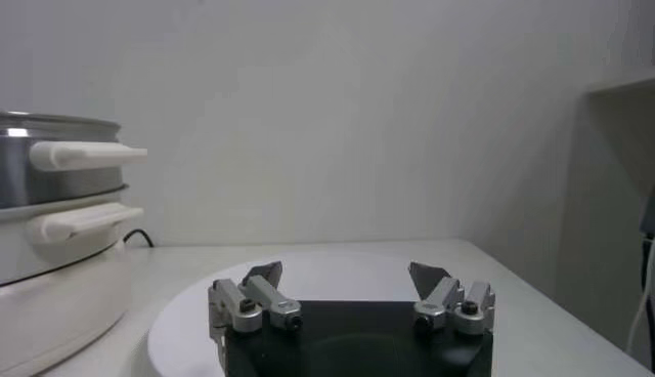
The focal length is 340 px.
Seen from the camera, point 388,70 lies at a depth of 24 inches.
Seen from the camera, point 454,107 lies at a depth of 25 inches.
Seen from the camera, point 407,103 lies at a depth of 25 inches.
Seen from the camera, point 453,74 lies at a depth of 24 inches.
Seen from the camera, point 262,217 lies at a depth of 26 inches.
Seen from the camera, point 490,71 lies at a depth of 24 inches.
